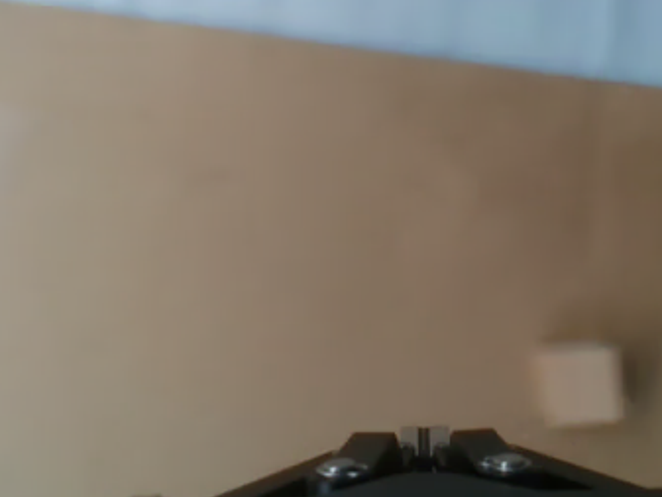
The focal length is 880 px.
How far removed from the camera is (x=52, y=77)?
0.400 metres

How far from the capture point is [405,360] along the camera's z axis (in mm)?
387

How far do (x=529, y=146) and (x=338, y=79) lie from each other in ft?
0.289

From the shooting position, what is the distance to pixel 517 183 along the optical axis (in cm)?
37.8

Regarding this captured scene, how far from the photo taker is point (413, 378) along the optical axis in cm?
38.7

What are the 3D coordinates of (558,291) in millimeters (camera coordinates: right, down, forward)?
(98, 19, 378)

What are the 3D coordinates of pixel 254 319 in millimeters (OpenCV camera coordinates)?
(-33, 30, 394)

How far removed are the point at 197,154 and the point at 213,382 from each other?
0.099 meters

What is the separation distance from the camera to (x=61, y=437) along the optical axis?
0.407 m

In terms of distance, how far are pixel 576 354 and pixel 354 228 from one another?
0.110 metres

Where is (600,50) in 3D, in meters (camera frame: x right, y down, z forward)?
(0.118, -0.087, 0.375)

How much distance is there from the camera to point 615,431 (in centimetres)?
37.8

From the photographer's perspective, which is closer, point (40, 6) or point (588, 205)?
point (588, 205)

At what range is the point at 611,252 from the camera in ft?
1.228

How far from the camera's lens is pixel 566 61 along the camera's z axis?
1.238 ft

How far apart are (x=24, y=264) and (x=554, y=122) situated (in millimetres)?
238

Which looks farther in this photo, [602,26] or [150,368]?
[150,368]

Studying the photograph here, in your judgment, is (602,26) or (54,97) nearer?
(602,26)

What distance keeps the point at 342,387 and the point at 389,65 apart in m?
0.142

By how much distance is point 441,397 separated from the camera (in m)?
0.386

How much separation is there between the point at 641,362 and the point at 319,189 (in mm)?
159
